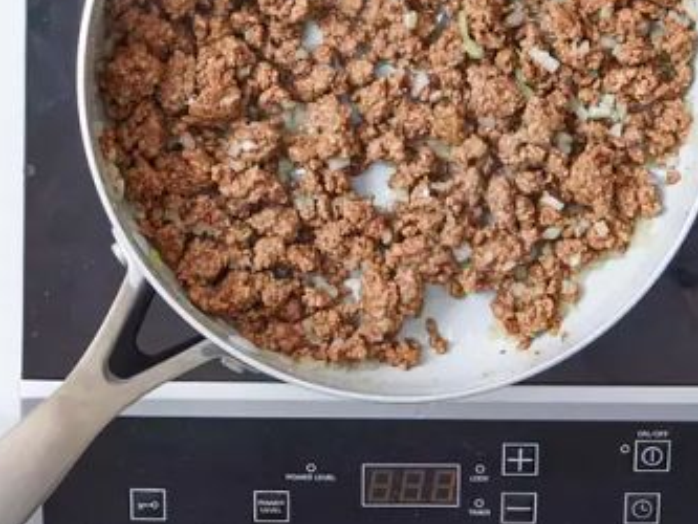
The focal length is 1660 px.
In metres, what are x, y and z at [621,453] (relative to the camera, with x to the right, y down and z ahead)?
(0.16, 0.11, 0.99)

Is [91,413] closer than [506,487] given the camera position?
Yes

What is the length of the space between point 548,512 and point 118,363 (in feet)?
0.95

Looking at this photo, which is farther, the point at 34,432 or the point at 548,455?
the point at 548,455

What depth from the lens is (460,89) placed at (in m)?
0.91

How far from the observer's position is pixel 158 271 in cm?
88

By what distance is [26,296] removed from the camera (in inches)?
38.0

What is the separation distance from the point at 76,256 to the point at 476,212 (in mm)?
235

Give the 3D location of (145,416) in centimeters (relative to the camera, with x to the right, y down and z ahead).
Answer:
(-12, 9, 98)

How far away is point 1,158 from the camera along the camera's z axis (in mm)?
1039

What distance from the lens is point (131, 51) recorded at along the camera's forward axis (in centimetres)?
90

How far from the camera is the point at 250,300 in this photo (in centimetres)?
91

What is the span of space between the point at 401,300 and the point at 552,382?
0.40 feet

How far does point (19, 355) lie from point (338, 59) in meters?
0.28

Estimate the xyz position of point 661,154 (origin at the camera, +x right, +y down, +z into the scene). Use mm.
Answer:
(172, -60, 916)

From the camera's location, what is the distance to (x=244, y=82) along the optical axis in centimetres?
91

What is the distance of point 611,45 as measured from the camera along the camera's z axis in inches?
35.8

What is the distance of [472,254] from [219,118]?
159 millimetres

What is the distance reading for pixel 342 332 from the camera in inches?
36.3

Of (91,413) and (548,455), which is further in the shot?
(548,455)

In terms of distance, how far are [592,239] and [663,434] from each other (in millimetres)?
145
